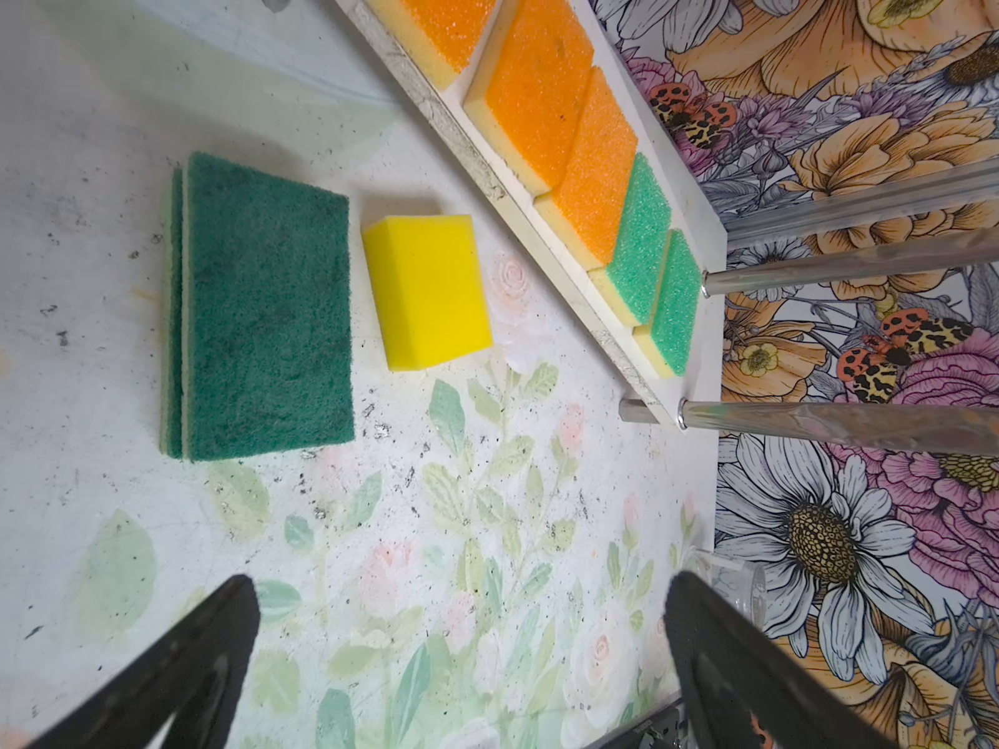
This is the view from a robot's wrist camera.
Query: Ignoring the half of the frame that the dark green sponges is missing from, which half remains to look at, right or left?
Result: Left
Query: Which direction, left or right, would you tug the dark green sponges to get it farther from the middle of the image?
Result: Left
